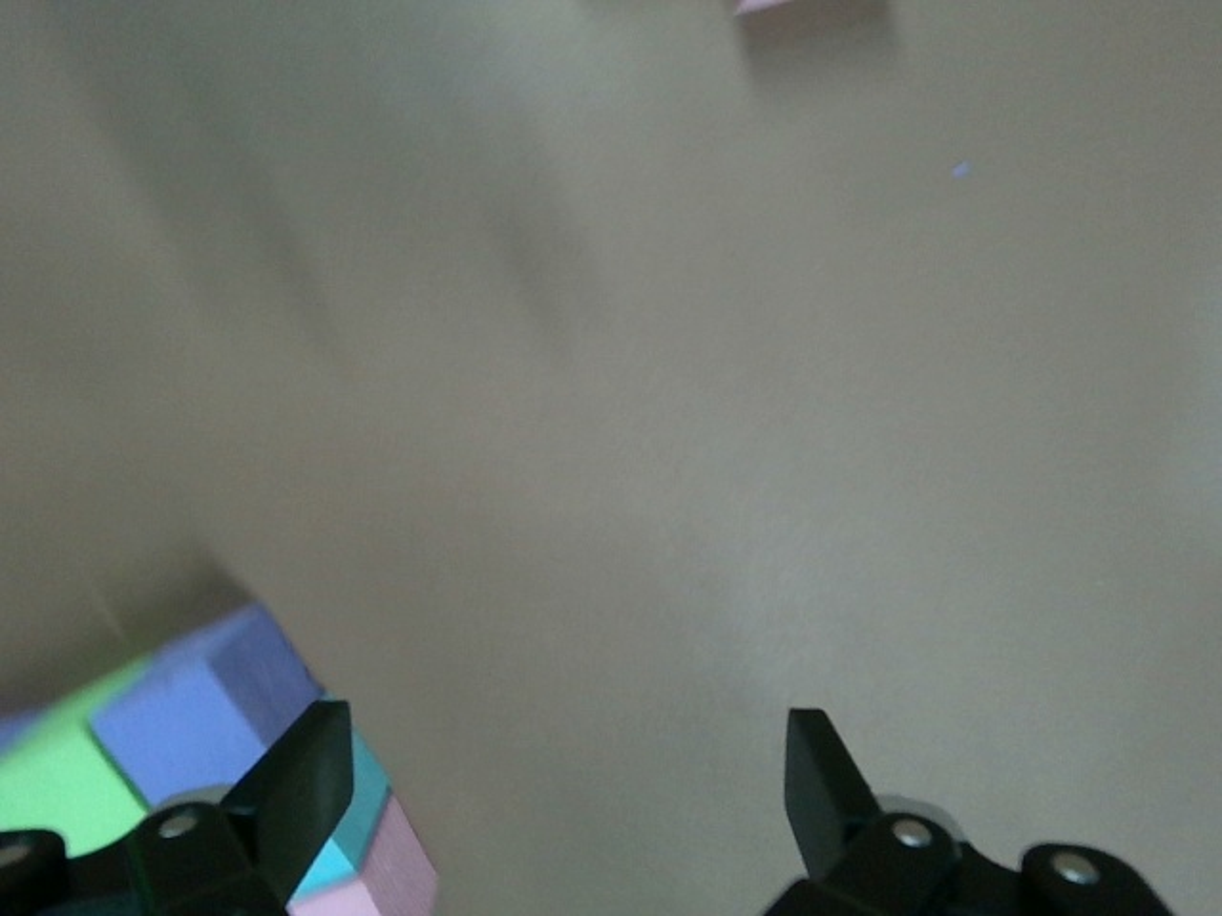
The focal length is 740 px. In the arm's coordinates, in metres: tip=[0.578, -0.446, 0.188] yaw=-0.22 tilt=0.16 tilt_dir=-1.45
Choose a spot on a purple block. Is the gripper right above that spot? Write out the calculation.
Purple block: at (222, 691)
Going straight down, the gripper lands at: (572, 503)
Gap right in the picture ≈ -0.148 m
Gap up in the picture ≈ -0.061 m
Picture right, in the arm's axes = (cos(yaw), sin(yaw)) = (cos(-0.22), sin(-0.22)) = (0.976, -0.218)
Picture up, in the arm's axes = (-sin(yaw), cos(yaw)) = (0.218, 0.976)
Move = gap right · picture right + gap up · picture up = -0.148 · (0.976, -0.218) + (-0.061) · (0.218, 0.976) = (-0.158, -0.027) m
New position = tip + move = (0.578, -0.446) + (-0.158, -0.027) = (0.420, -0.473) m
Length of the move = √((-0.158)² + (-0.027)²) = 0.160 m
Lined up (within 0.02 m)? 0.160 ≥ 0.02, so no
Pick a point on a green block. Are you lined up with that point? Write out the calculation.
Green block: at (62, 783)
Going straight down, the gripper lands at: (572, 503)
Gap right in the picture ≈ -0.221 m
Gap up in the picture ≈ -0.101 m
Picture right, in the arm's axes = (cos(yaw), sin(yaw)) = (cos(-0.22), sin(-0.22)) = (0.976, -0.218)
Picture up, in the arm's axes = (-sin(yaw), cos(yaw)) = (0.218, 0.976)
Move = gap right · picture right + gap up · picture up = -0.221 · (0.976, -0.218) + (-0.101) · (0.218, 0.976) = (-0.238, -0.050) m
New position = tip + move = (0.578, -0.446) + (-0.238, -0.050) = (0.340, -0.496) m
Length of the move = √((-0.238)² + (-0.050)²) = 0.243 m
Lined up (within 0.02 m)? 0.243 ≥ 0.02, so no
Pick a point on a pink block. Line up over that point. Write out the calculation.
Pink block: at (396, 886)
Going straight down, the gripper lands at: (572, 503)
Gap right in the picture ≈ -0.092 m
Gap up in the picture ≈ -0.183 m
Picture right, in the arm's axes = (cos(yaw), sin(yaw)) = (cos(-0.22), sin(-0.22)) = (0.976, -0.218)
Picture up, in the arm's axes = (-sin(yaw), cos(yaw)) = (0.218, 0.976)
Move = gap right · picture right + gap up · picture up = -0.092 · (0.976, -0.218) + (-0.183) · (0.218, 0.976) = (-0.130, -0.159) m
New position = tip + move = (0.578, -0.446) + (-0.130, -0.159) = (0.448, -0.605) m
Length of the move = √((-0.130)² + (-0.159)²) = 0.205 m
Lined up before moving (within 0.02 m)? 0.205 ≥ 0.02, so no
